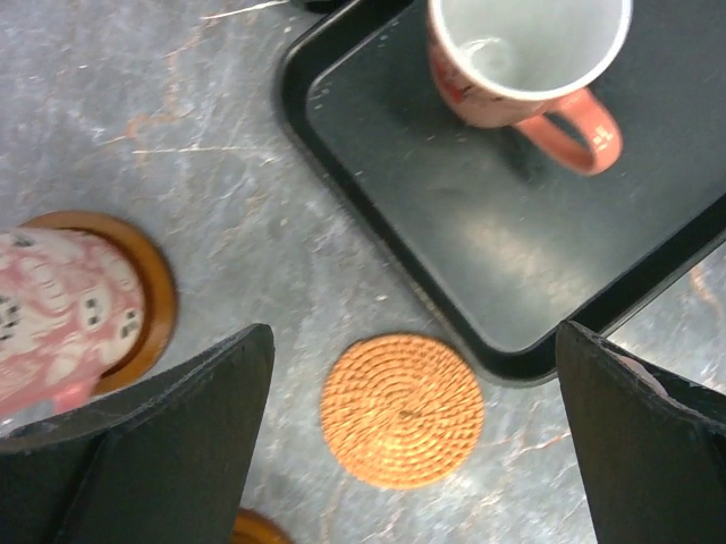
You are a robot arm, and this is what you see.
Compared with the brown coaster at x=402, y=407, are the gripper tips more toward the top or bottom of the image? The gripper tips are closer to the top edge than the brown coaster at x=402, y=407.
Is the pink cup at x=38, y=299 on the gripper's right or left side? From what I can see, left.
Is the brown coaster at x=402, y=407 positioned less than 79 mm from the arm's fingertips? No.
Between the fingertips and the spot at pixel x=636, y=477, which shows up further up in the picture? The fingertips are further up in the picture.
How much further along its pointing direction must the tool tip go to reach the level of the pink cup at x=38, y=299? Something like 3.8 cm.
